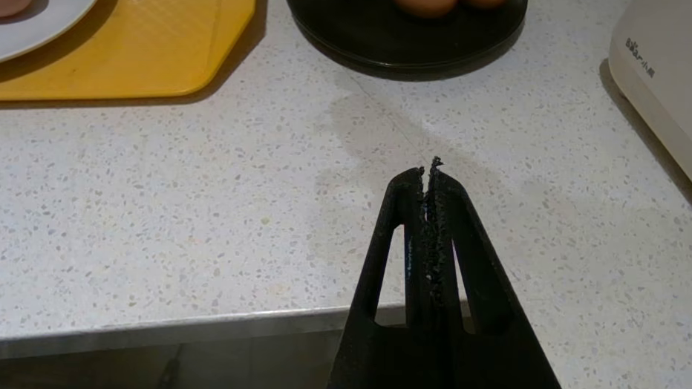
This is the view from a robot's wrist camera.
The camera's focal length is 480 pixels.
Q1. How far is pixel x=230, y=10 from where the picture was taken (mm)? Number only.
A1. 406

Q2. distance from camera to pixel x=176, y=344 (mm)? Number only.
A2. 290

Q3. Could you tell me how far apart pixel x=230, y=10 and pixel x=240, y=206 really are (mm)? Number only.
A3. 182

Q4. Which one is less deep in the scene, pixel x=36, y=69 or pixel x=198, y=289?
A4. pixel x=198, y=289

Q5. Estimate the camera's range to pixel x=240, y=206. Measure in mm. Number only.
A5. 318

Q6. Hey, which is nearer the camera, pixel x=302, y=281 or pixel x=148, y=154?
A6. pixel x=302, y=281

